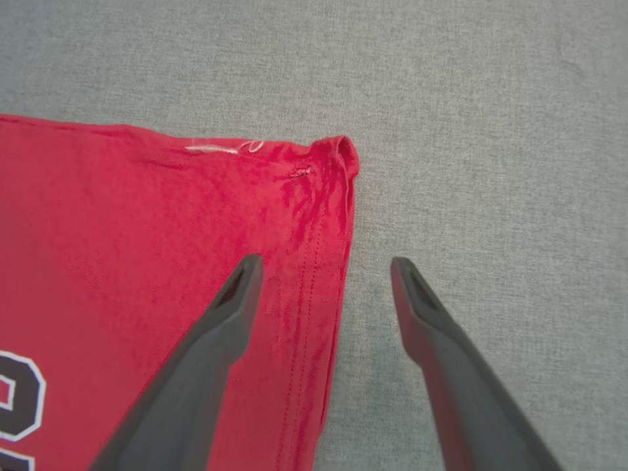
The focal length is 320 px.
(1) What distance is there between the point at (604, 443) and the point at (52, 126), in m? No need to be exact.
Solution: Somewhere around 0.33 m.
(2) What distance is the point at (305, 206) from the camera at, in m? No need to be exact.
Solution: Around 0.16 m.
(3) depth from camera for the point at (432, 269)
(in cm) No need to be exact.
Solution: The camera is 16 cm from the point at (432, 269).
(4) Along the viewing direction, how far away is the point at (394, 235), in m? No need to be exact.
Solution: It's roughly 0.16 m from the lens.
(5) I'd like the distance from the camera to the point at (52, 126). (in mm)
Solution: Its depth is about 173 mm.
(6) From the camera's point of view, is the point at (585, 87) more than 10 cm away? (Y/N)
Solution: Y
